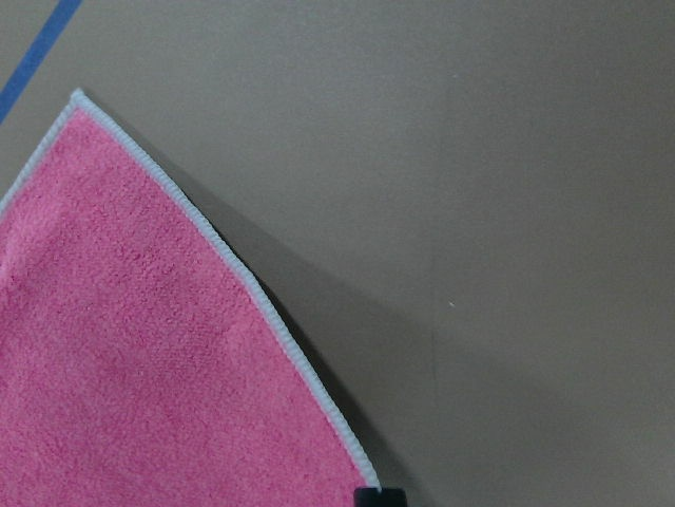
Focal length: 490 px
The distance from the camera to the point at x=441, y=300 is 20 centimeters.
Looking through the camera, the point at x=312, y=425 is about 19 centimeters away.
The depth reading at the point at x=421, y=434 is 21 centimeters.
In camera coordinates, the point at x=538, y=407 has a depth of 19 centimeters.
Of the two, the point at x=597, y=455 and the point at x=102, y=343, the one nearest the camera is the point at x=597, y=455.
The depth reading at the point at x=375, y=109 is 20 centimeters.
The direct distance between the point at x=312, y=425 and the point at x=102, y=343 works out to 11 centimeters.
